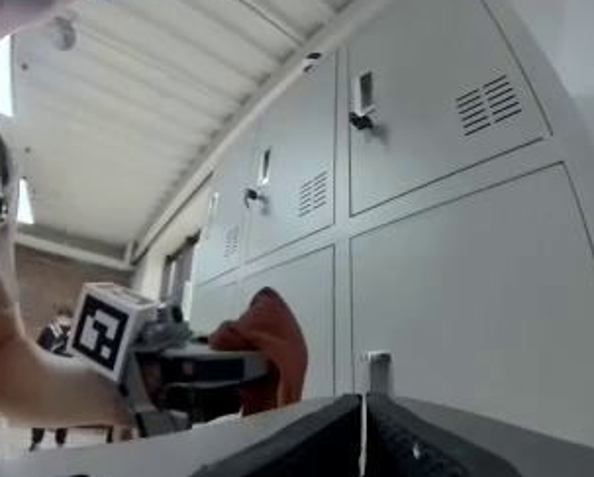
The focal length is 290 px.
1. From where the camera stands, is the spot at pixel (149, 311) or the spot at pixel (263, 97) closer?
the spot at pixel (149, 311)
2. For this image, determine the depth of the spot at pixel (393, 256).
0.310 m
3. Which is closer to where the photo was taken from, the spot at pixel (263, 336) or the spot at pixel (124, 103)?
the spot at pixel (263, 336)
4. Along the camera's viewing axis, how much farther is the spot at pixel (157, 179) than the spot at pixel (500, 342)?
2.952 m
